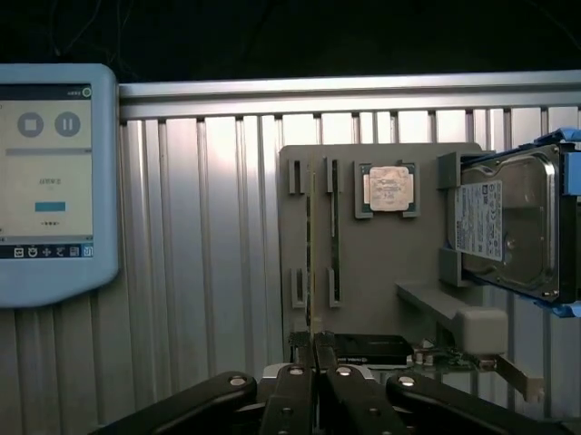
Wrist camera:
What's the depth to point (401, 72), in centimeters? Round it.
115 cm
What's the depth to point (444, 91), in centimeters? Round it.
37 cm
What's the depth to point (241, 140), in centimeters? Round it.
37 cm
